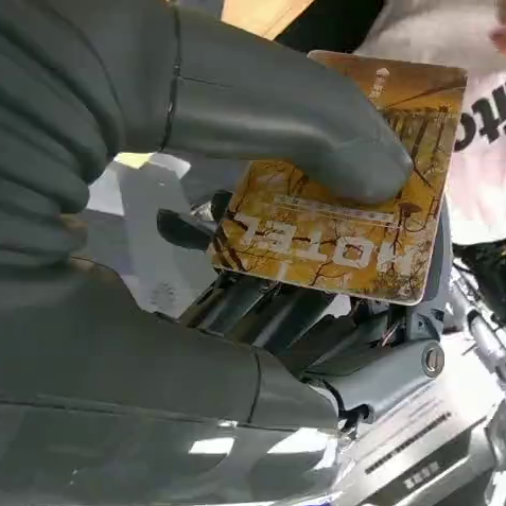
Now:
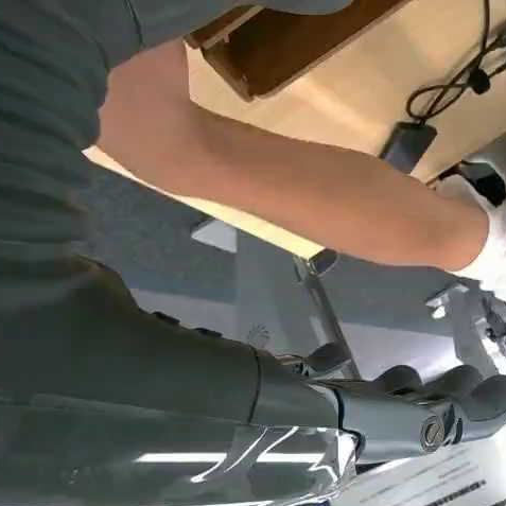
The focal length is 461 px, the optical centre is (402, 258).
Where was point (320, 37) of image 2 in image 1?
out of view
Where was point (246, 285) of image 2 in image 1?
[141, 246]
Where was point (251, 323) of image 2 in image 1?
[154, 284]
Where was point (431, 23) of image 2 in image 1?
out of view
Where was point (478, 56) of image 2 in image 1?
out of view
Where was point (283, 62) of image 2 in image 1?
out of view
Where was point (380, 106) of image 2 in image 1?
out of view
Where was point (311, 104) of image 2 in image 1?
out of view
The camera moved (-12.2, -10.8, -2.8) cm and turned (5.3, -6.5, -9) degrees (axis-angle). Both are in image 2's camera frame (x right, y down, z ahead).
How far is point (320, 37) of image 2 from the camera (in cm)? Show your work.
Match in image 1: out of view, so can't triangulate
Estimated depth ≈ 22.4 cm
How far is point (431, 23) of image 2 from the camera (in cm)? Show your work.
Match in image 1: out of view, so can't triangulate
Estimated depth ≈ 41.1 cm
